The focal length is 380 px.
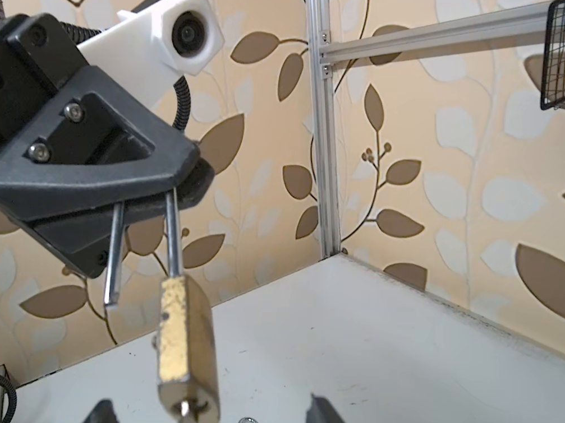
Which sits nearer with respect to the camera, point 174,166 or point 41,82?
point 174,166

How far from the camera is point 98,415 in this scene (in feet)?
0.26

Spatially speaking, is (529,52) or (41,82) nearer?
(41,82)

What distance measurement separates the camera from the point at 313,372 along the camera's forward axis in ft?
1.87

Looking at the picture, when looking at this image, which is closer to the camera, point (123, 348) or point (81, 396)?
point (81, 396)

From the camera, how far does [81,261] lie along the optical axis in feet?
0.54

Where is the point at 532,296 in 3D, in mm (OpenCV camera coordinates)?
(355, 115, 635)

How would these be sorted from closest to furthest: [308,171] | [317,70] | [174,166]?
[174,166] → [317,70] → [308,171]

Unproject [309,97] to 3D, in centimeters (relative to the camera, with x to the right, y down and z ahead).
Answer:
(5.2, -23.8, 86.1)

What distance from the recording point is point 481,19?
0.56 meters

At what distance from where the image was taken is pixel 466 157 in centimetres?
65.7

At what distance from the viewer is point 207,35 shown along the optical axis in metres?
0.20

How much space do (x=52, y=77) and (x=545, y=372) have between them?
25.57 inches

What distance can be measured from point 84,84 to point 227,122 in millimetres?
622

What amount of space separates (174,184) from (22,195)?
0.06m

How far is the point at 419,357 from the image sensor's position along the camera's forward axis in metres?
0.60

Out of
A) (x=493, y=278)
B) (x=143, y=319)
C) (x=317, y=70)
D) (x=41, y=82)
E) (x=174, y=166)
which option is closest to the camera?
(x=174, y=166)

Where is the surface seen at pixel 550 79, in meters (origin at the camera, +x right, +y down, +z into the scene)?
(0.236, -0.114, 0.393)

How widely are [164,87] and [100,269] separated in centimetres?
9.9

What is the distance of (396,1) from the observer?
0.68 m

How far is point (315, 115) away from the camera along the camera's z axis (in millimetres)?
874

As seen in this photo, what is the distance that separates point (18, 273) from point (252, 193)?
18.76 inches

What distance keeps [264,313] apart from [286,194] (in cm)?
27.6
